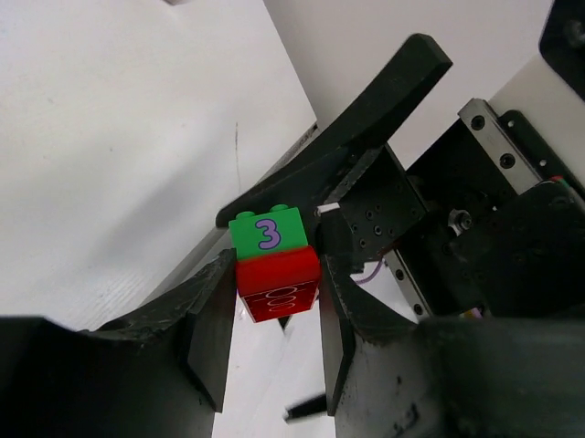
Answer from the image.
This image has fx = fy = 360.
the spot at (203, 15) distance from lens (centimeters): 47.9
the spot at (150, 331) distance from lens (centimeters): 6.6
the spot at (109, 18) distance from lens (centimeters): 36.9
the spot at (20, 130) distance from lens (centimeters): 29.2
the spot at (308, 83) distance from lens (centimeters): 69.7
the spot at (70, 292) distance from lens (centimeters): 30.5
